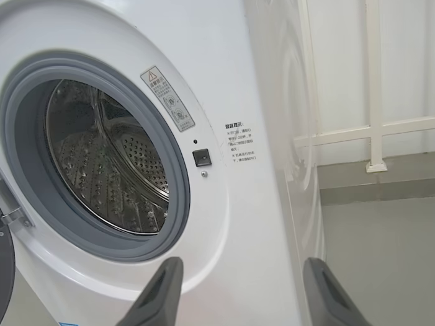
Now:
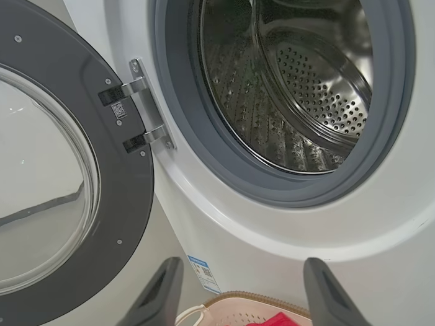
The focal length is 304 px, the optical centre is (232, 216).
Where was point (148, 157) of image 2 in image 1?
[7, 236]
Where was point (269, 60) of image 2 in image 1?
[116, 147]
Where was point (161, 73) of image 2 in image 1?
[13, 166]
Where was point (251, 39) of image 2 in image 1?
[98, 132]
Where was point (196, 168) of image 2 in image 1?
[56, 241]
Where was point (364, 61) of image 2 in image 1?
hidden
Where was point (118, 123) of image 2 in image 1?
out of view
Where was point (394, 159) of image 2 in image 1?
[191, 219]
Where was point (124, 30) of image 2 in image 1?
out of view
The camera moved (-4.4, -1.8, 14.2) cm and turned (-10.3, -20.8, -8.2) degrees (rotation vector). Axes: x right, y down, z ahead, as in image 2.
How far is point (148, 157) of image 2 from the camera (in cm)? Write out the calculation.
In image 1: (7, 236)
Lens distortion: small
Corrected for the turn = (7, 236) rotated by (10.3, 20.8, 8.2) degrees = (148, 162)
Shift in y = 162 - 157 = 5 px, too small to triangulate
Estimated depth ≈ 45.9 cm
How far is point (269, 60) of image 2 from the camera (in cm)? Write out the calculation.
In image 1: (116, 147)
Lens distortion: small
Corrected for the turn = (116, 147) rotated by (10.3, 20.8, 8.2) degrees = (243, 84)
Shift in x = 243 - 269 = -26 px
Pixels from centre = 243 - 232 = 11 px
Depth = (focal length · move right - pixels from centre · move ahead) / shift = (304 · (-4.4) - 11 · 14.2) / (-26) = (-1337.6 - 156.2) / (-26) = -1493.8 / (-26) = 57.5 cm
